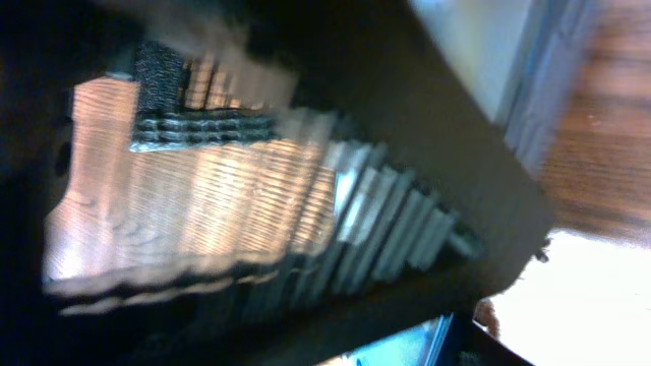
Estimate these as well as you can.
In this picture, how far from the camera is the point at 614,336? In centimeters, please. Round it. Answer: 10 cm.
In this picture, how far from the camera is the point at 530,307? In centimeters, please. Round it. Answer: 11 cm.
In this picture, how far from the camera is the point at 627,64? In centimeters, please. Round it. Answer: 8 cm.
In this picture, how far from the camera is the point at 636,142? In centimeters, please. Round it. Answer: 8 cm.
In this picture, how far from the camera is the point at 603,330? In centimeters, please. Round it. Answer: 10 cm.
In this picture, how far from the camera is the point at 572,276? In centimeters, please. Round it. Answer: 10 cm.
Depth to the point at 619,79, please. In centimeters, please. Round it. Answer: 8 cm.
